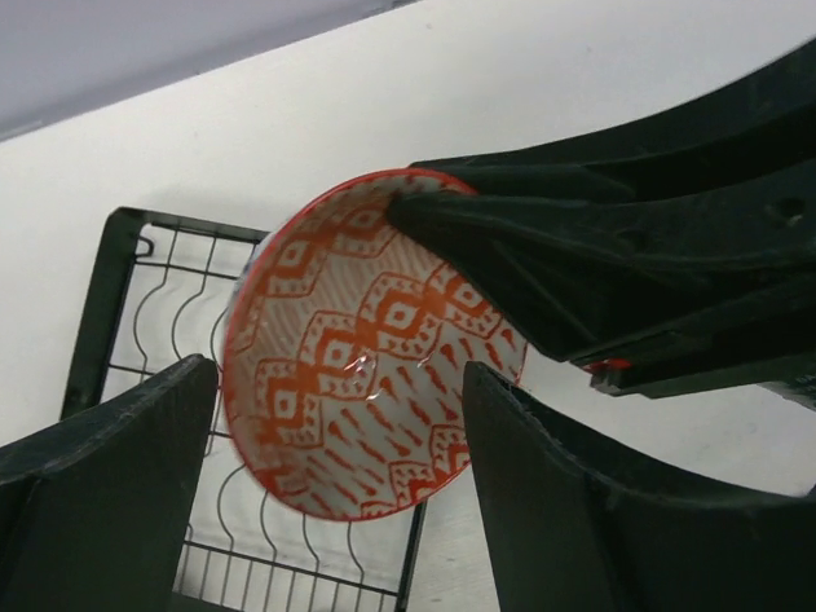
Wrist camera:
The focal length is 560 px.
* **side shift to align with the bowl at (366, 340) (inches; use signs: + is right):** 0.4
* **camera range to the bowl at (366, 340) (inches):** 8.8
